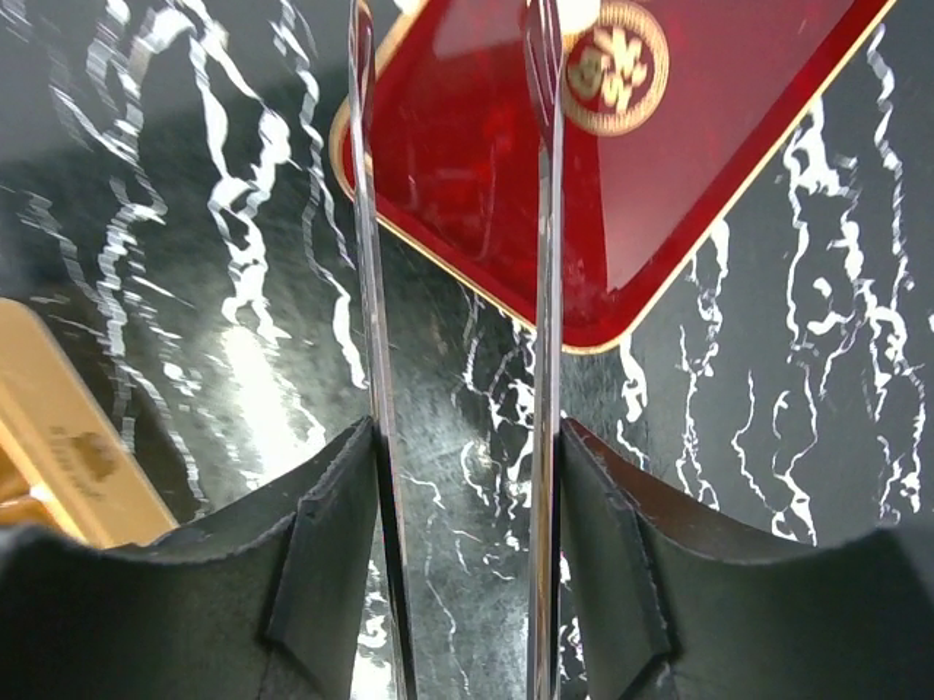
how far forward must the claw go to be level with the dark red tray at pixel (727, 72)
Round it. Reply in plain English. 19 cm from the fingertips.
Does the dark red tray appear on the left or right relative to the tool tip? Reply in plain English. Easy: right.
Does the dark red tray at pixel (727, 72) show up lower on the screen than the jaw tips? No.
